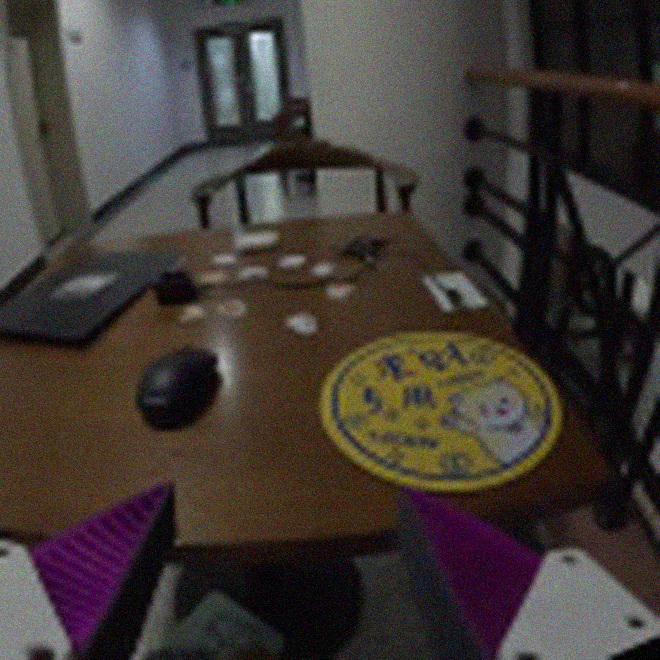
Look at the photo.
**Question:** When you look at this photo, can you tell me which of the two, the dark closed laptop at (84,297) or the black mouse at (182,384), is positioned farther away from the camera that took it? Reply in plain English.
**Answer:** I'd go with the dark closed laptop.

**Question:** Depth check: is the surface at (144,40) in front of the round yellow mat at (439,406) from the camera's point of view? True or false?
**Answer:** False

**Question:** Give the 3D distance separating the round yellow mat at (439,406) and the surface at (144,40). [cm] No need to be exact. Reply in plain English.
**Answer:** Best guess: 623 centimetres.

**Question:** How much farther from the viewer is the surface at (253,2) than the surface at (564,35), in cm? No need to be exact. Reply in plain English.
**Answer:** Approximately 135 centimetres.

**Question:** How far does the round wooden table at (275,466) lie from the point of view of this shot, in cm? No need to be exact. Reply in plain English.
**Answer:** 36 centimetres or so.

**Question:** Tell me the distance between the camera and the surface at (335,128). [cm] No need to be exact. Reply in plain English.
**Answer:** That's 180 centimetres.

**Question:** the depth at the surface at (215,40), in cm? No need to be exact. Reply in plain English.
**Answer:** Roughly 605 centimetres from the viewpoint.

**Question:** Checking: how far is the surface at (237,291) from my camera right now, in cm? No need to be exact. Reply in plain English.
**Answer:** The camera is 65 centimetres from the surface at (237,291).

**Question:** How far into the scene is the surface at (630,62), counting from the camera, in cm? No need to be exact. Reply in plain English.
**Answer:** It's 359 centimetres away.

